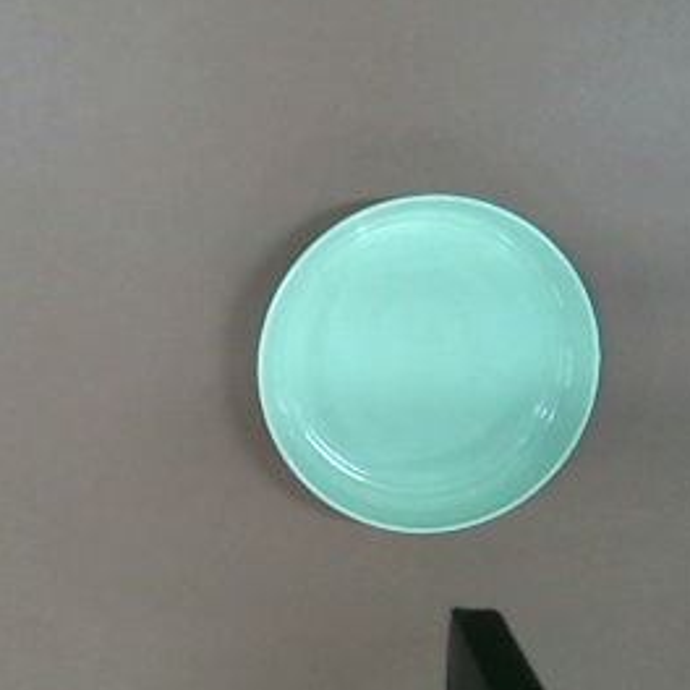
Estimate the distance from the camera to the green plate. Relative to the camera, the green plate sits at a depth of 60.7 centimeters.
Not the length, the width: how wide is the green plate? The green plate has a width of 19.8 centimeters.
